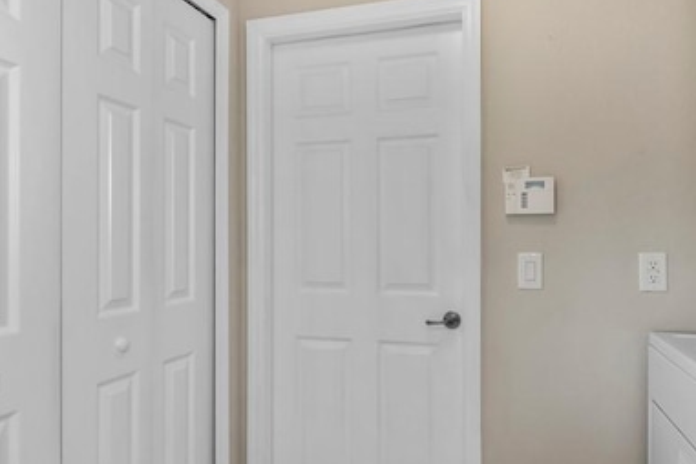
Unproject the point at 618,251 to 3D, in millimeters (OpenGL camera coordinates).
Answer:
(926, -67, -1620)

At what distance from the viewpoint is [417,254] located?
1.94 m

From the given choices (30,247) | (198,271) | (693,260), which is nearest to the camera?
(30,247)

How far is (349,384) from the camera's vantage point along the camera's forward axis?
79.8 inches

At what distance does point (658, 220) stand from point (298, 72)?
1.49 metres

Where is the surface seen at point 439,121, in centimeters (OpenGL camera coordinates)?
(36, 43, -192)

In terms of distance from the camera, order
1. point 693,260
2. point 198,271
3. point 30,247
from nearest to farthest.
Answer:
point 30,247 < point 693,260 < point 198,271

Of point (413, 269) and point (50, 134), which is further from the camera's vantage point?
point (413, 269)

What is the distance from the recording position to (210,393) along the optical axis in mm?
1975

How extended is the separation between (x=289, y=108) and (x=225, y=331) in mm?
950

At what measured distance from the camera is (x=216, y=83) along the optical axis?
2020mm

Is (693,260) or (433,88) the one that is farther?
(433,88)

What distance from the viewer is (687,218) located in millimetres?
1551

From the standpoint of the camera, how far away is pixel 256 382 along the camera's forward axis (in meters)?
2.08

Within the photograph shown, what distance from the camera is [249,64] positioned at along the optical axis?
2.11m

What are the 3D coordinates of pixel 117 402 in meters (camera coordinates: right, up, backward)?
(-0.68, -0.52, -1.54)

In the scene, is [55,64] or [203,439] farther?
[203,439]

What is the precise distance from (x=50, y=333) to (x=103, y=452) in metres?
0.41

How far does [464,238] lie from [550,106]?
55 centimetres

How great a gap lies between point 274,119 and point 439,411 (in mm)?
1373

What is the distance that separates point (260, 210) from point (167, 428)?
0.87m

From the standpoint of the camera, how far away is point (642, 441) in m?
1.58

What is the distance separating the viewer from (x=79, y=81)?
1.43 metres
